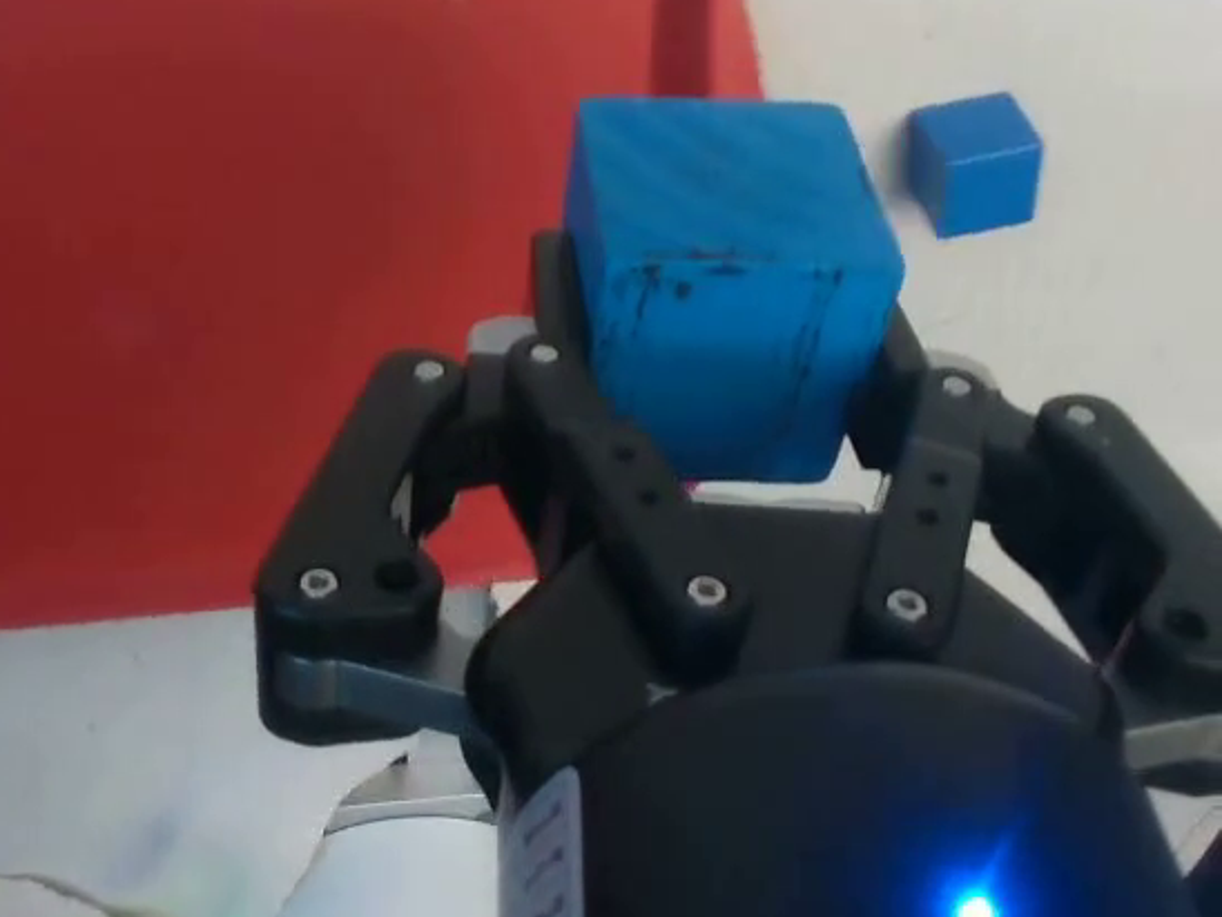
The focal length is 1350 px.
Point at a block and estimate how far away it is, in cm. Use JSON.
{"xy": [734, 244], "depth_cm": 18.8}
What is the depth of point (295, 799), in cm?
59.0
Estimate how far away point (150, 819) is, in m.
0.606
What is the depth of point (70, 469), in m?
0.463
